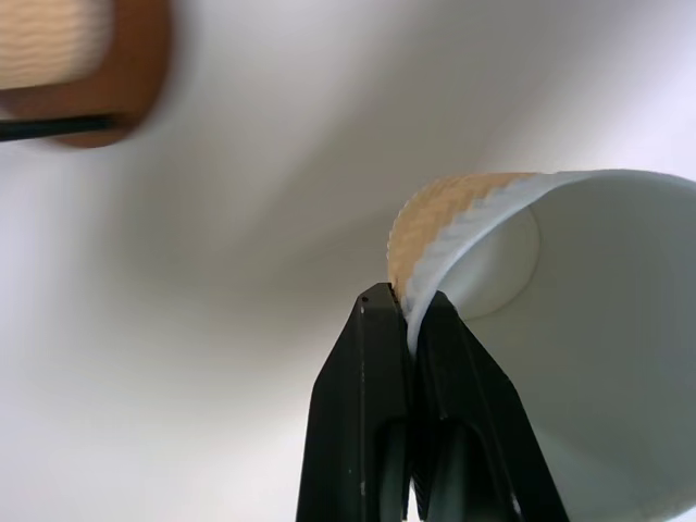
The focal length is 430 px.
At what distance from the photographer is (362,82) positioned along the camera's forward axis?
0.616 feet

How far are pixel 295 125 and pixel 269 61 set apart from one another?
0.097 ft

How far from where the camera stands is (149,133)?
0.682 feet

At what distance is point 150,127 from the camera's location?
0.679 ft

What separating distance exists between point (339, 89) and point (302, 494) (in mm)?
173

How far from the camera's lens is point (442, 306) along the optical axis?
75mm

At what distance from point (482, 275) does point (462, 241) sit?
8.2 cm

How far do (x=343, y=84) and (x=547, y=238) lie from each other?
110 mm

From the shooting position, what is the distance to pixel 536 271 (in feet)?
0.474

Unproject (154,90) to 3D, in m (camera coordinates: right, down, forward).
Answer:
(-0.090, -0.081, 0.198)

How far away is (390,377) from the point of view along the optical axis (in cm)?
6.3

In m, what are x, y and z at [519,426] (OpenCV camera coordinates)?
(0.024, 0.023, 0.060)

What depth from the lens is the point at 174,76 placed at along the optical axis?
196 millimetres

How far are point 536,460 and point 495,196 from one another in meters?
0.040

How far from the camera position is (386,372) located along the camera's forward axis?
0.064m

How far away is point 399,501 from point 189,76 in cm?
19.7

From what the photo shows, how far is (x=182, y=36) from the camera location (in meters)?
0.187

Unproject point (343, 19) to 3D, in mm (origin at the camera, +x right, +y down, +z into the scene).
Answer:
(-2, -103, 179)
